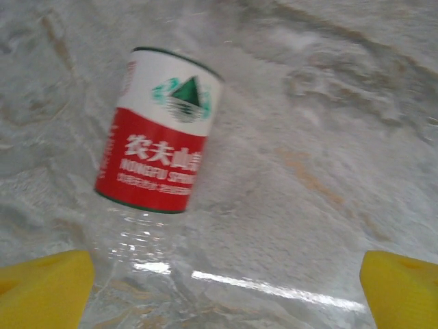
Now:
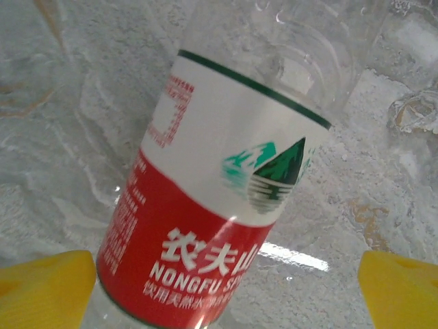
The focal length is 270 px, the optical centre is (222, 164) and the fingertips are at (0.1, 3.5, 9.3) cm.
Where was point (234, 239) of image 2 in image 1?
[167, 138]
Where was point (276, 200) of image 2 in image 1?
[190, 115]
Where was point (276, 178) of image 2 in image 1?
[184, 99]
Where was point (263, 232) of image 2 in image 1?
[190, 139]
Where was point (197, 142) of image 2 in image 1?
[139, 85]
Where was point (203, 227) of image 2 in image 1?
[146, 130]
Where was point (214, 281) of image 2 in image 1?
[160, 169]
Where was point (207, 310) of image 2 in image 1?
[159, 192]
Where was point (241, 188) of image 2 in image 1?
[163, 104]
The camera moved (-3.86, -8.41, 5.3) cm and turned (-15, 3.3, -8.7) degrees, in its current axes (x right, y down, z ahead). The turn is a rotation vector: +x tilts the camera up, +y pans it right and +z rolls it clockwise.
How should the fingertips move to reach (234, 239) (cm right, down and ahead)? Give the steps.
Same point in image 1: (167, 138)
Lens distortion: small
With the camera's turn undone = (167, 138) rotated by (15, -3.3, 8.7) degrees = (157, 52)
Shift in y = 52 - 239 = -187 px
Pixels from centre = 52 - 164 = -112 px
Depth = (focal length × move down - pixels from centre × move ahead) / shift = (270 × (-8.41) - (-112) × 5.3) / (-187) = (-2270.7 - (-593.6)) / (-187) = -1677.1 / (-187) = 9.0 cm
Right of the camera = (x - centre x) × depth / focal length = (234 - 222) × 9.0 / 270 = 0.4 cm
Down from the camera = (y - centre y) × depth / focal length = (239 - 164) × 9.0 / 270 = 2.5 cm
From the fingertips = (right, down, depth) - fingertips = (0.4, 2.5, 9.0) - (0.1, 3.5, 9.3) = (0.3, -1.0, -0.3) cm
Between the fingers? maybe
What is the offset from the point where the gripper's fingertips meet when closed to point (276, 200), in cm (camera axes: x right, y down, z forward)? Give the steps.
Same point in image 1: (190, 115)
Lens distortion: small
With the camera's turn undone = (190, 115) rotated by (15, -3.3, 8.7) degrees = (185, 30)
Shift in y = 30 - 200 = -170 px
Pixels from centre = 30 - 164 = -134 px
Depth = (focal length × move down - pixels from centre × move ahead) / shift = (270 × (-8.41) - (-134) × 5.3) / (-170) = (-2270.7 - (-710.2)) / (-170) = -1560.5 / (-170) = 9.2 cm
Right of the camera = (x - centre x) × depth / focal length = (276 - 222) × 9.2 / 270 = 1.8 cm
Down from the camera = (y - centre y) × depth / focal length = (200 - 164) × 9.2 / 270 = 1.2 cm
From the fingertips = (right, down, depth) - fingertips = (1.8, 1.2, 9.2) - (0.1, 3.5, 9.3) = (1.7, -2.3, -0.1) cm
Between the fingers? no
